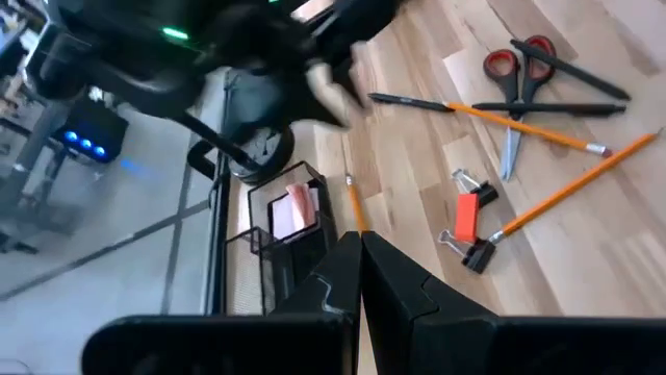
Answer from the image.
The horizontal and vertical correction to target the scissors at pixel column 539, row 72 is 9 in right and 2 in up.
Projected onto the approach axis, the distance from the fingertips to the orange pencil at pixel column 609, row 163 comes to 8 in.
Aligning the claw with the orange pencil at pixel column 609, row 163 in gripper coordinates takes 10 in right and 1 in down.
